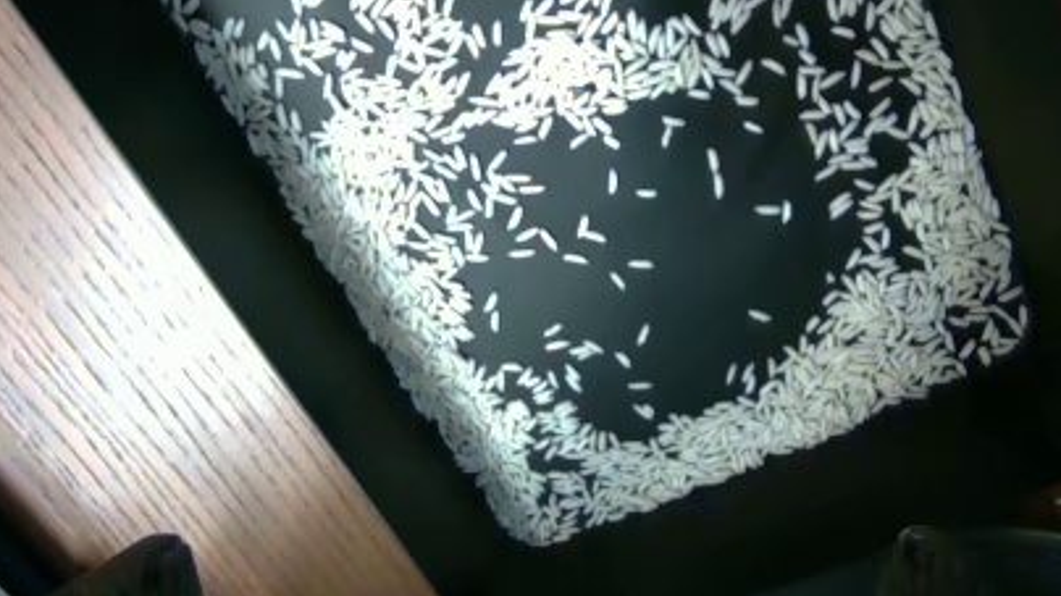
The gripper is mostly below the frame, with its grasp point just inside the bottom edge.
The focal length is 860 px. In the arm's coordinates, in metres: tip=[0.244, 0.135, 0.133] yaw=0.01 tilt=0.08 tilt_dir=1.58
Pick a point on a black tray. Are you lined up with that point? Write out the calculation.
Black tray: at (1022, 426)
Going straight down, the gripper lands at: (542, 209)
Offset right in the image ≈ 0.128 m
Offset up in the image ≈ -0.054 m
Image right, in the arm's axes = (cos(yaw), sin(yaw)) = (cos(0.01), sin(0.01)) = (1.000, 0.010)
Image up, in the arm's axes = (-sin(yaw), cos(yaw)) = (-0.010, 1.000)
Move = offset right · image right + offset up · image up = 0.128 · (1.000, 0.010) + (-0.054) · (-0.010, 1.000) = (0.129, -0.053) m
Target = tip + move = (0.244, 0.135) + (0.129, -0.053) = (0.373, 0.082) m
Distance to move = √(0.129² + (-0.053)²) = 0.139 m
Lined up (within 0.02 m)? 0.139 ≥ 0.02, so no
